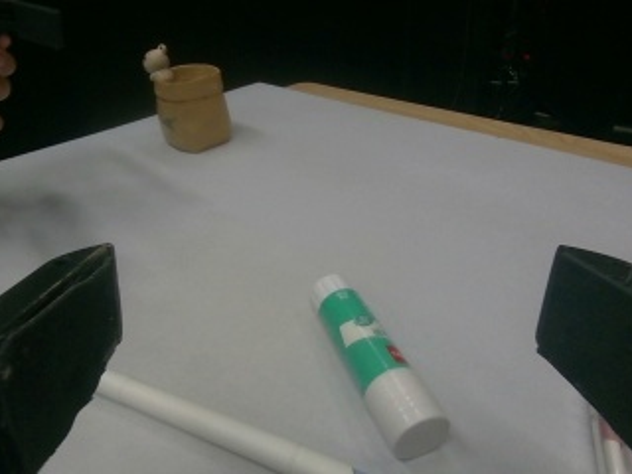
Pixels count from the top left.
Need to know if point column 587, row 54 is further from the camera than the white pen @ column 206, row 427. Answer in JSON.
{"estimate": true}
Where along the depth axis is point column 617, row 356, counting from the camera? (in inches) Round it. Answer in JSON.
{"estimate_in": 3}
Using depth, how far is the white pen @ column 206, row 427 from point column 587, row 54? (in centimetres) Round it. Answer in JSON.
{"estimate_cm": 191}
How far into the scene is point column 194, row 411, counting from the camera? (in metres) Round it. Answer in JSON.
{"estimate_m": 0.19}
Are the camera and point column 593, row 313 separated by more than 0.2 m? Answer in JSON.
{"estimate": false}
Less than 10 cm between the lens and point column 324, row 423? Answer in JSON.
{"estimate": false}
